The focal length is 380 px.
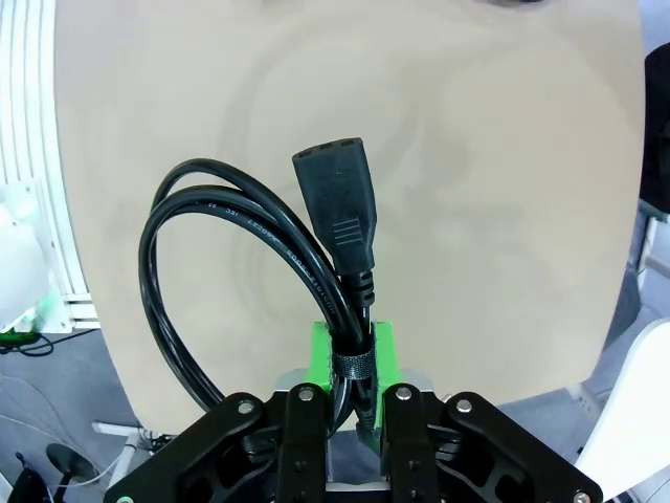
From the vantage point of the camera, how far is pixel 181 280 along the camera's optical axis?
32.5cm

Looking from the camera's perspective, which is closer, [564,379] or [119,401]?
[564,379]

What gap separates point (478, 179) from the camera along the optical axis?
31.3 cm

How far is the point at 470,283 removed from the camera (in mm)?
350

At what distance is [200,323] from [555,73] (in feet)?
1.343

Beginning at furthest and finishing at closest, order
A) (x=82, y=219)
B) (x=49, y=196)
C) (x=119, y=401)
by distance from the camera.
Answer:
1. (x=119, y=401)
2. (x=49, y=196)
3. (x=82, y=219)

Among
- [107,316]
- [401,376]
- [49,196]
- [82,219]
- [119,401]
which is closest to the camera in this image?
[401,376]

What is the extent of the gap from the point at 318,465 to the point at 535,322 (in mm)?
374

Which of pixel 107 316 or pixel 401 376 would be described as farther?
pixel 107 316

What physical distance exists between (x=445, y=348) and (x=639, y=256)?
5.251 feet

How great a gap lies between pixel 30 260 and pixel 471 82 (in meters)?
0.572

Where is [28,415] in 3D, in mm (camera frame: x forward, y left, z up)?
(1436, 1663, -840)

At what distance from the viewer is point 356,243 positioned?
123 mm

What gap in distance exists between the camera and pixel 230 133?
283 millimetres

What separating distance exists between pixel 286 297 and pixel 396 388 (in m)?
0.242

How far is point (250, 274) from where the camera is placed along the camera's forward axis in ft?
1.075

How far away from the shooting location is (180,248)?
0.314 metres

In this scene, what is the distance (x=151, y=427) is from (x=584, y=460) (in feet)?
2.389

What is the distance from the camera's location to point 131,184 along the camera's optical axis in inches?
11.38

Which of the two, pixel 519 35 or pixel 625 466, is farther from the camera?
pixel 625 466

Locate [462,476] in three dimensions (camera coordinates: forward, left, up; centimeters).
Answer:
(9.2, -3.6, -6.2)

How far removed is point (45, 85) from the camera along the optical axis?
36.1cm

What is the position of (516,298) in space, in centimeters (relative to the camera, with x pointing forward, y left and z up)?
(36.2, -18.8, -3.9)
